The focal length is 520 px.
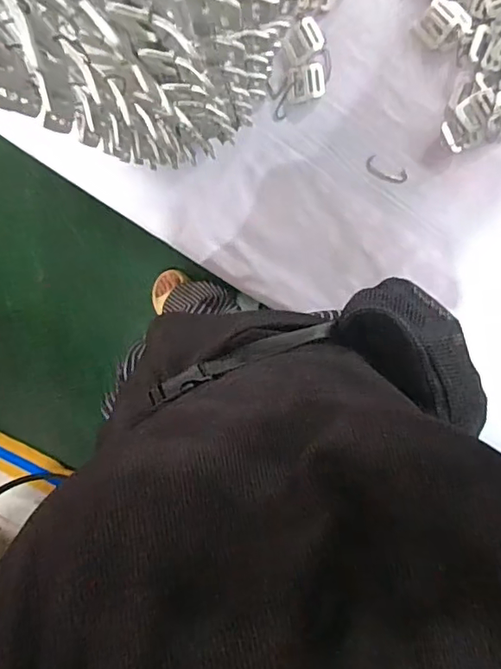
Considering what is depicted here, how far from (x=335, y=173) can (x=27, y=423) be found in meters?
1.164

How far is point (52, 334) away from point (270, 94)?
100.4 cm

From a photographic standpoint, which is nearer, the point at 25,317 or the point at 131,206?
the point at 131,206

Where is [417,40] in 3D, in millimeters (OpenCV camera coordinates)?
(200, -351, 616)

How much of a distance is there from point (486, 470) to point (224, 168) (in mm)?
532

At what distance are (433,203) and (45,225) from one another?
1044 millimetres

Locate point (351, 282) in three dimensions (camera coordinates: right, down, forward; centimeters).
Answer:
(13.4, -6.9, 68.5)

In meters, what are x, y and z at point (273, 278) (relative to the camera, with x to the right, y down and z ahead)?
(0.031, -0.074, 0.687)

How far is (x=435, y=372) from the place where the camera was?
16.49 inches

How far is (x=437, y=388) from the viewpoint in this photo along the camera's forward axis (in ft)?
1.378

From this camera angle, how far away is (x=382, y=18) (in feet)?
2.021

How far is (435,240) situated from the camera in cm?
67.1

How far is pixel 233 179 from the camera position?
0.654 m

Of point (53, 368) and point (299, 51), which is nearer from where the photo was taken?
point (299, 51)

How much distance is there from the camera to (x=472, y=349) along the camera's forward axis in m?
0.688

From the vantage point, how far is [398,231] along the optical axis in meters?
0.670

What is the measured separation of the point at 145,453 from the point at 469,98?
0.615 meters

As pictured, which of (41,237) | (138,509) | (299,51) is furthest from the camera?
(41,237)

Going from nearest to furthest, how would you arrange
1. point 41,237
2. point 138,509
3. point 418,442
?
point 138,509 < point 418,442 < point 41,237

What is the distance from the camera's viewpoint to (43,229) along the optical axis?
53.35 inches

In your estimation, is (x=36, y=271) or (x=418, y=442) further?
(x=36, y=271)

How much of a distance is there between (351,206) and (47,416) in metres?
1.105

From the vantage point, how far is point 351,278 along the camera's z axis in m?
0.685
